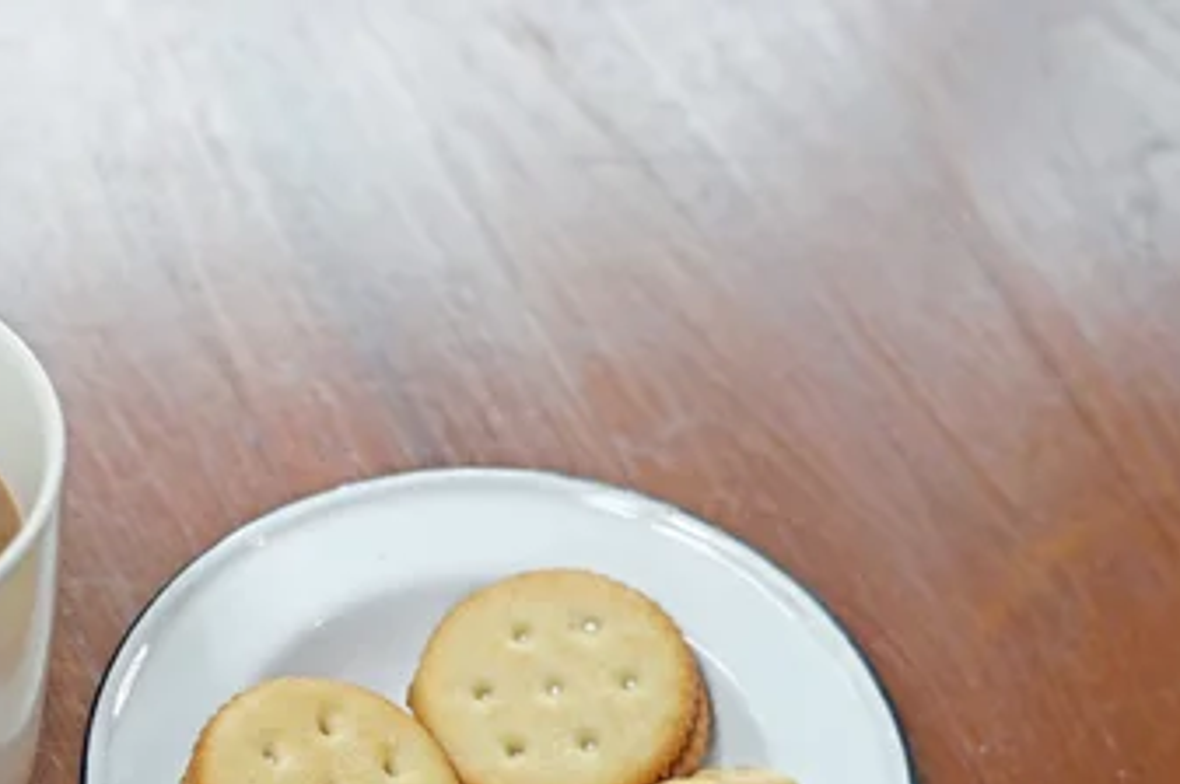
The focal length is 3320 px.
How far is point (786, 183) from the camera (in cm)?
73.2
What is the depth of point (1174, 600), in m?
0.655
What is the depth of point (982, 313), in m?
0.705
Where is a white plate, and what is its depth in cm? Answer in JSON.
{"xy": [372, 638], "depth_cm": 63.2}
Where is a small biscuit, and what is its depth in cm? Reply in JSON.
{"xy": [558, 694], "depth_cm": 60.6}
